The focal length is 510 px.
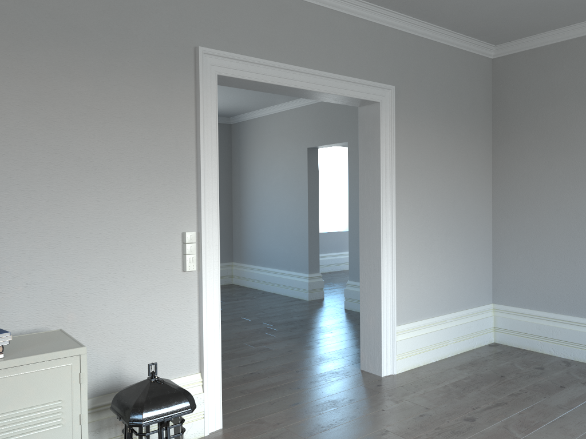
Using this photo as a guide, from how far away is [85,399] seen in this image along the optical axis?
2010 mm

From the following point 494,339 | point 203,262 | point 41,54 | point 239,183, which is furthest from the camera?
point 239,183

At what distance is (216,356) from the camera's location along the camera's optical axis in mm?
2949

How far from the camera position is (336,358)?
4311 millimetres

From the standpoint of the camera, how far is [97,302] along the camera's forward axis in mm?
2544

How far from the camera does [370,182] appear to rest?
3.88 meters

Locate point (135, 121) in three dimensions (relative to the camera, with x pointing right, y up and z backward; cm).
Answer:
(-82, 50, -265)

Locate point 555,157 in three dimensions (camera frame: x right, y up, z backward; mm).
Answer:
(2227, 498, -4299)

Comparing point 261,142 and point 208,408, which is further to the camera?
point 261,142

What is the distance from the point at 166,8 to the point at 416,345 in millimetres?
3011

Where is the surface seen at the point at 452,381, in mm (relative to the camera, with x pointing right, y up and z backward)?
(1172, -1213, -3717)

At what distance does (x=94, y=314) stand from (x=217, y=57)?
1.56m

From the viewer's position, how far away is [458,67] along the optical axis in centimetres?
441

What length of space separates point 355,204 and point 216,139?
3.48 metres

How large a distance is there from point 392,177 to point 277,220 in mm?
3755

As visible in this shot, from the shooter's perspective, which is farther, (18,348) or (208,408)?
(208,408)

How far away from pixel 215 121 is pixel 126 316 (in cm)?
118

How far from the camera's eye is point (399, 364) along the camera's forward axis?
3.91m

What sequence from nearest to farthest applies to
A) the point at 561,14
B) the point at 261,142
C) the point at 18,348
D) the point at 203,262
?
the point at 18,348
the point at 203,262
the point at 561,14
the point at 261,142

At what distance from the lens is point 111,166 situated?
2578mm

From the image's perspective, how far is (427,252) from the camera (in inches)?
164

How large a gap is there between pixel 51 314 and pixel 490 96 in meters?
4.09

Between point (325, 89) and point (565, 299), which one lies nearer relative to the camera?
point (325, 89)
